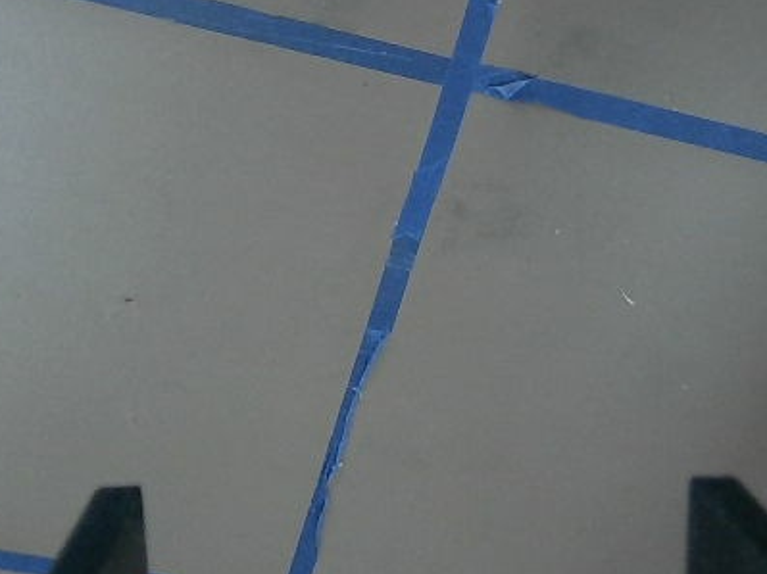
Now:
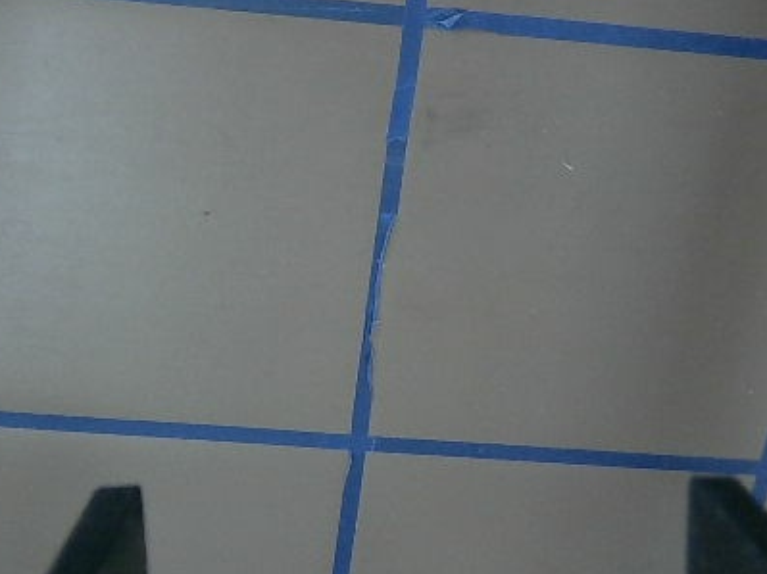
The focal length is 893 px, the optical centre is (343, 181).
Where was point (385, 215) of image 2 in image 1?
[374, 332]
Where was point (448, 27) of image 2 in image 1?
[505, 96]
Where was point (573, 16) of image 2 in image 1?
[678, 106]
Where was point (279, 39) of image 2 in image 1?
[265, 78]
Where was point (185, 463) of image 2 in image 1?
out of view
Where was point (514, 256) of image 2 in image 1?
[535, 403]
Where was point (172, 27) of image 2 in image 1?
[110, 40]
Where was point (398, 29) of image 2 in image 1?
[436, 89]
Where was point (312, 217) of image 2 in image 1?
[274, 323]
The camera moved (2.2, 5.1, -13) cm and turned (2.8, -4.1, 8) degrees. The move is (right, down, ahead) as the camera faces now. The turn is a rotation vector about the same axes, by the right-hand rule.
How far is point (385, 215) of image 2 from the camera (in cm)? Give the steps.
Match in image 1: (374, 332)
Lens distortion: small
Without the rotation = (374, 332) rotated by (-2.8, 4.1, -8) degrees = (463, 368)
Disparity in y = 368 - 215 = 153 px
Pixels from centre = 368 - 181 = 187 px
Depth = (focal length * move down - pixels from centre * move ahead) / disparity = (893 * 5.1 - 187 * (-13)) / 153 = (4554.3 - (-2431)) / 153 = 6985.3 / 153 = 45.7 cm
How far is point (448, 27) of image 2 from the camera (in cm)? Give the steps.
Match in image 1: (505, 96)
Lens distortion: small
Without the rotation = (505, 96) rotated by (-2.8, 4.1, -8) degrees = (560, 112)
Disparity in x = 560 - 448 = 112 px
Pixels from centre = 560 - 343 = 217 px
Depth = (focal length * move right - pixels from centre * move ahead) / disparity = (893 * 2.2 - 217 * (-13)) / 112 = (1964.6 - (-2821)) / 112 = 4785.6 / 112 = 42.7 cm
